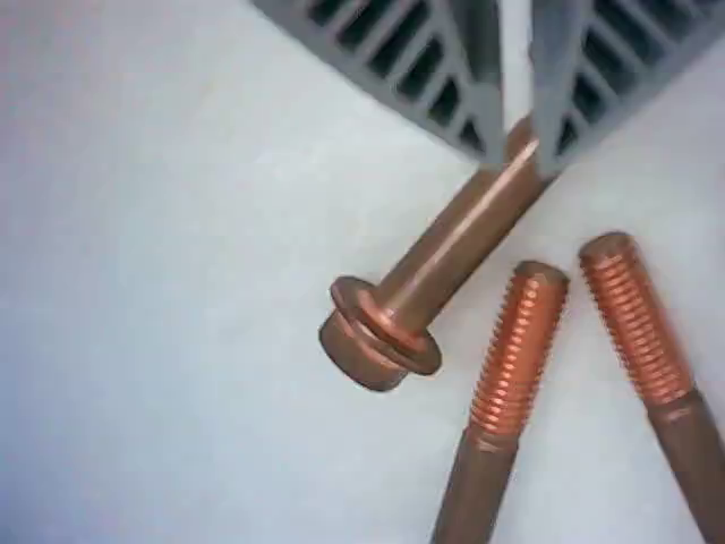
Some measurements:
Tell which is farther away: pixel 229,42 or pixel 723,359.
pixel 229,42
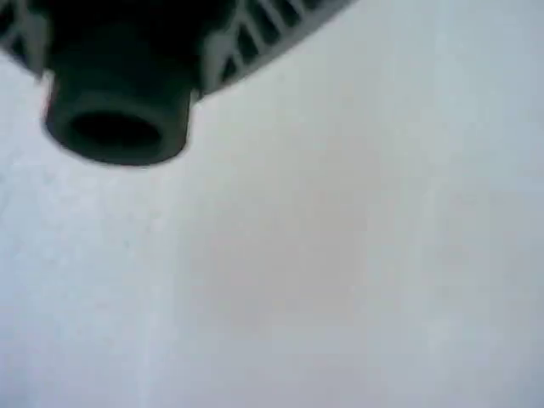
Tell which is farther away: pixel 187,314 or pixel 101,58.
pixel 187,314
